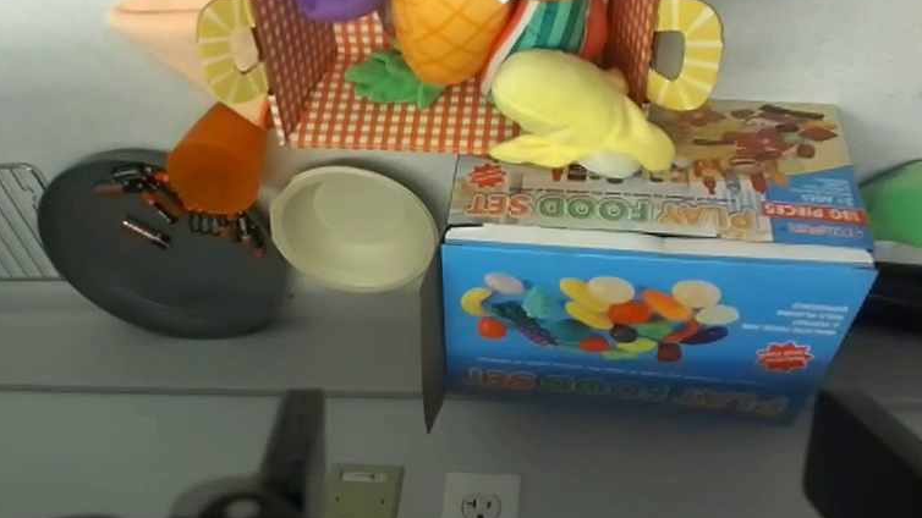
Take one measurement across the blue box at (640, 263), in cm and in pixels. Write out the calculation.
Actual size ≈ 27.8 cm
Edge pixels: (437, 264), (870, 262)
Size in pixels = √((870 − 437)² + (264 − 262)²) = 433 px
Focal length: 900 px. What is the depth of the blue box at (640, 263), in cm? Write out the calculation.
Distance = focal length × actual size ÷ size in pixels = 900 × 27.8 ÷ 433 = 57.8 cm
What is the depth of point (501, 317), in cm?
66.4
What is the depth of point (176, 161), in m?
0.740
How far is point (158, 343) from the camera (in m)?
1.012
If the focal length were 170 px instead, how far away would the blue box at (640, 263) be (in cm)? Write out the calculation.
Distance = focal length × actual size ÷ size in pixels = 170 × 27.8 ÷ 433 = 10.9 cm
